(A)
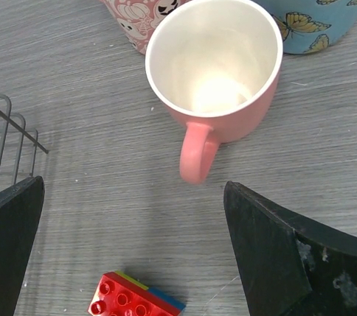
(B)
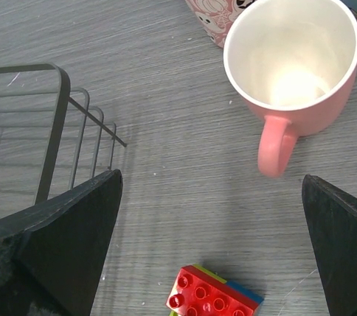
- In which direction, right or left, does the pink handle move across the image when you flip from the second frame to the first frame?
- left
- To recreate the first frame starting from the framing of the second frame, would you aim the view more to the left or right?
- right
